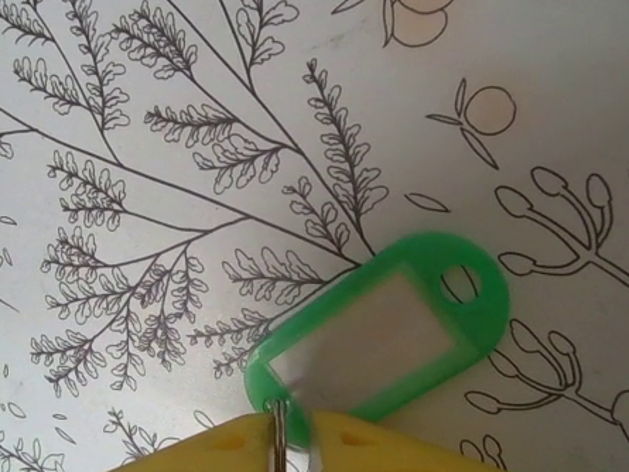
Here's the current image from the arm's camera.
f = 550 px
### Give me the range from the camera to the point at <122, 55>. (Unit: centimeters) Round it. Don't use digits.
Ten centimetres.

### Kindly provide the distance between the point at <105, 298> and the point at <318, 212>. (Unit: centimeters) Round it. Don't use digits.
Five centimetres.

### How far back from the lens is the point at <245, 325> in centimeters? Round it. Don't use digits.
Ten centimetres.

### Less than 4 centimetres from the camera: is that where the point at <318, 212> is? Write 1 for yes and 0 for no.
0

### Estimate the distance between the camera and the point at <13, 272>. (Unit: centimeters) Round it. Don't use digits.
Eleven centimetres.

